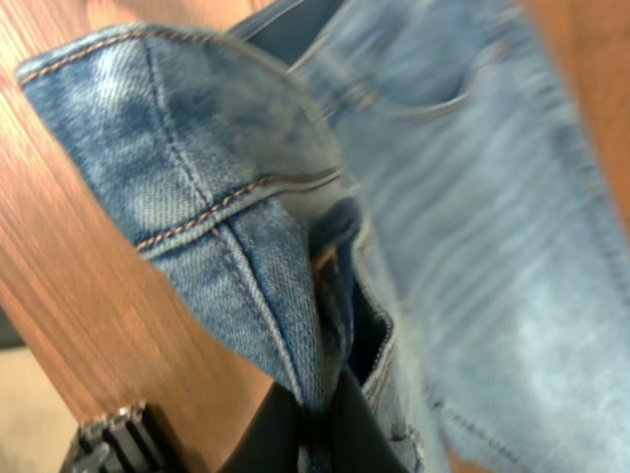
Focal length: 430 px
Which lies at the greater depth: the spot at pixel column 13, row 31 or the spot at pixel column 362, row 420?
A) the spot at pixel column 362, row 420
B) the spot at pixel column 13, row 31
B) the spot at pixel column 13, row 31

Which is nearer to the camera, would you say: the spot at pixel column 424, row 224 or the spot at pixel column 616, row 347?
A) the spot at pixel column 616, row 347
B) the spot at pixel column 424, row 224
B) the spot at pixel column 424, row 224

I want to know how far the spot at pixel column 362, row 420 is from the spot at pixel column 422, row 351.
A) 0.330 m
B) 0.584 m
A) 0.330 m

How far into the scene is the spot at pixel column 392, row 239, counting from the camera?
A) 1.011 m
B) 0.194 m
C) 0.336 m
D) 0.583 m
C) 0.336 m

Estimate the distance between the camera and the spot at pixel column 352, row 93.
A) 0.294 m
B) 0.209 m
A) 0.294 m

